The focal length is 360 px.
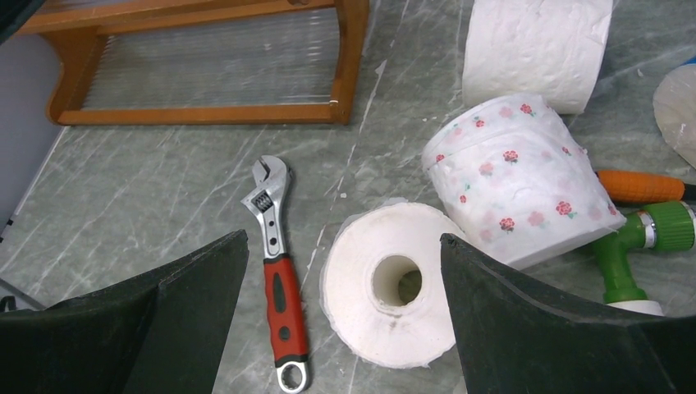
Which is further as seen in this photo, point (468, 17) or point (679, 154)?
point (468, 17)

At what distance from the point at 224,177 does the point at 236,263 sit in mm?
337

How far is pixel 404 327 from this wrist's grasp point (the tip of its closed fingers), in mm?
119

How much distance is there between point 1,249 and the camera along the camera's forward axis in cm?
53.9

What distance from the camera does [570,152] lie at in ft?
0.819

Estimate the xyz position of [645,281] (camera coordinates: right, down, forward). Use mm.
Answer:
(238, 70, 288)

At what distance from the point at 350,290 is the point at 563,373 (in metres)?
0.202

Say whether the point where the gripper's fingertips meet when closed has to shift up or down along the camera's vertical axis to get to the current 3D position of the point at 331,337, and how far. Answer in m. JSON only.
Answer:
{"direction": "down", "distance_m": 0.122}

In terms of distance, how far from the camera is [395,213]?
10.36 inches

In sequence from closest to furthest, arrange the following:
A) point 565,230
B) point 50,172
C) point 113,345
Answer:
1. point 113,345
2. point 565,230
3. point 50,172

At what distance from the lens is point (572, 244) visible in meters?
0.237

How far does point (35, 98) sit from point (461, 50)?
663 mm

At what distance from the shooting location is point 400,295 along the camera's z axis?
0.268 meters

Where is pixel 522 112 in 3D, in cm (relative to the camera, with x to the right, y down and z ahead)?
(12.3, -6.0, 26.0)

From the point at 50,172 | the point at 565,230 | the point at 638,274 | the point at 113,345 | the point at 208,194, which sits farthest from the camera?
the point at 50,172

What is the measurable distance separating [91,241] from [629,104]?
0.660m

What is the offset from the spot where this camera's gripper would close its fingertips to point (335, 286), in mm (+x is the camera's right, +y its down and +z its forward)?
(-8, 47, 111)

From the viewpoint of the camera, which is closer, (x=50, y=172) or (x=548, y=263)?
(x=548, y=263)

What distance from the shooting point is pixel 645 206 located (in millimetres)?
284

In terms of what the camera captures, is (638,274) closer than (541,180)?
No

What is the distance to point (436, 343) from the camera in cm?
22.8

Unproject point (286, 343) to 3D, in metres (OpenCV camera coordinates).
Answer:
(-0.067, 0.144, 0.346)

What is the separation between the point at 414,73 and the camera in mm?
416

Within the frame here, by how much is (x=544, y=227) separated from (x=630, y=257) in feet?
0.435

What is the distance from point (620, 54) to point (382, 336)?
35.9cm

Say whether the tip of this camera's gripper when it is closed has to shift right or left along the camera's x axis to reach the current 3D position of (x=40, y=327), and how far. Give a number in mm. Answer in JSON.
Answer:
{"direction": "left", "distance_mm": 42}

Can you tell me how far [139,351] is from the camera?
78mm
